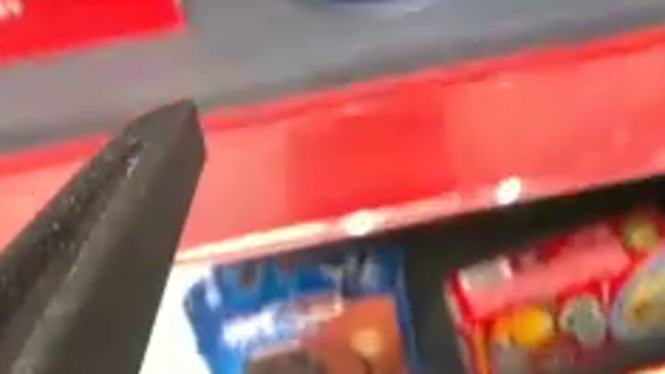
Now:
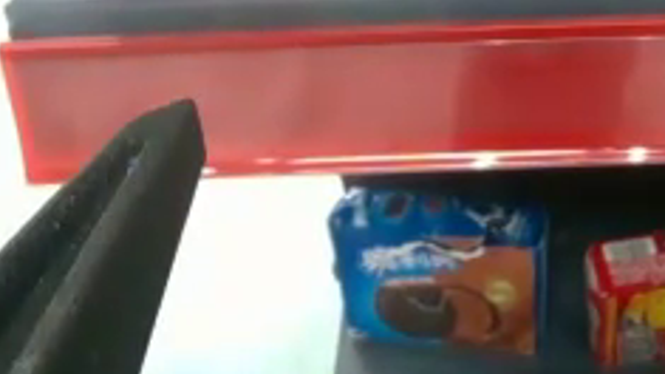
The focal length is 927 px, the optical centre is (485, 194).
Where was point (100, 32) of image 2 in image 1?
out of view
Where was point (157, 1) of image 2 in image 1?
out of view
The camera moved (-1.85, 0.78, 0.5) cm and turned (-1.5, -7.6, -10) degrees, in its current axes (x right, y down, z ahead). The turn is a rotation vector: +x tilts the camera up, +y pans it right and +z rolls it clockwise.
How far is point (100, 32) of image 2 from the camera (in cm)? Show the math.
Match in image 1: out of view, so can't triangulate
Depth ≈ 23.7 cm
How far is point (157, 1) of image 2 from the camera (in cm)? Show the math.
Match in image 1: out of view, so can't triangulate
Depth ≈ 23.4 cm
